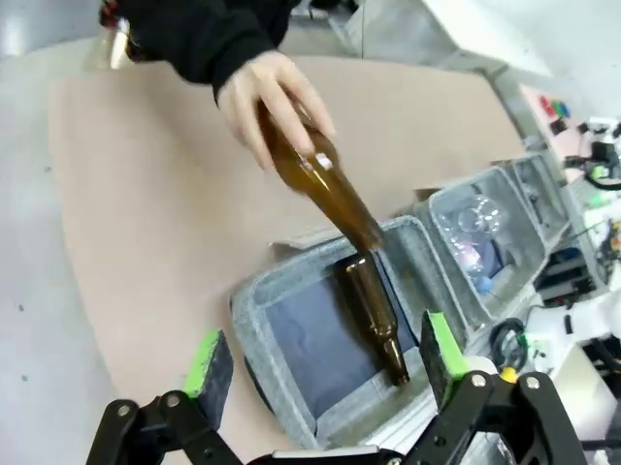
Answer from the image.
The camera depth at the surface at column 325, row 170 is 11.3 inches.
As far as I can tell, the Bottle bin at column 249, row 325 is 13.4 inches from the camera.
The vector from the Bottle bin at column 249, row 325 to the surface at column 584, row 73 has a length of 140.4 inches.
From the viewpoint of this photo, the surface at column 229, row 308 is 15.9 inches away.
The real-world distance between the surface at column 337, row 48 and the surface at column 224, row 129 is approximately 73.4 inches.
When the surface at column 287, row 215 and the surface at column 337, row 48 are compared by distance to the camera, the closer is the surface at column 287, row 215.
The nearer to the camera, of the surface at column 584, row 73 and the surface at column 224, row 129, is the surface at column 224, row 129.
From the viewpoint of this photo, the surface at column 63, row 319 is 36.9 inches away.
